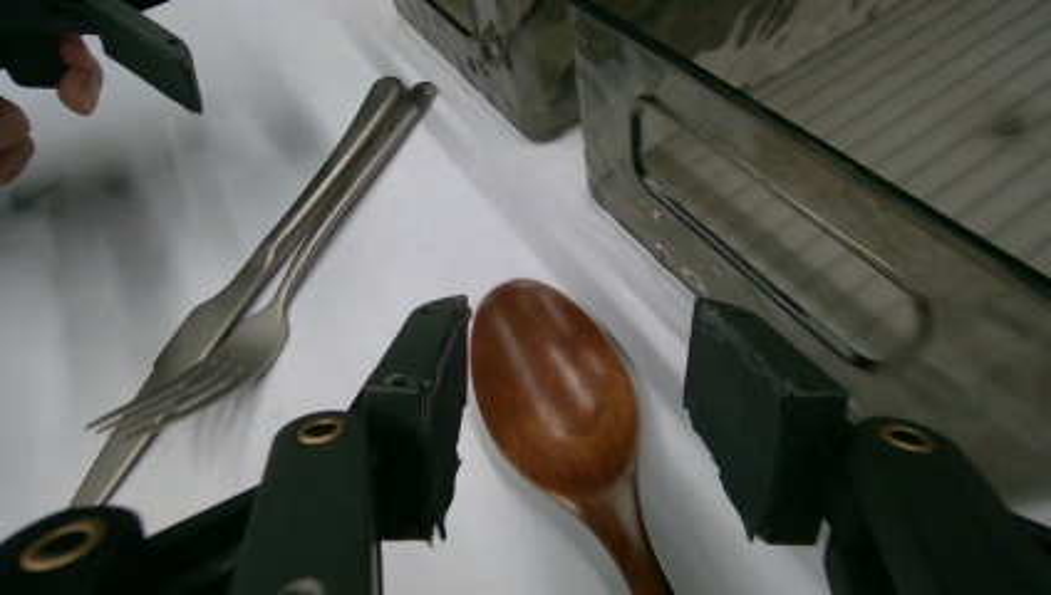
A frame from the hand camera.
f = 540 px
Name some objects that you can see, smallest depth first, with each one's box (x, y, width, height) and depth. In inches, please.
- clear gray plastic bin: [570, 0, 481, 521], 3.6 in
- brown wooden spoon: [471, 280, 201, 315], 5.6 in
- silver metal fork: [89, 82, 347, 354], 7.4 in
- silver table knife: [72, 77, 339, 429], 9.4 in

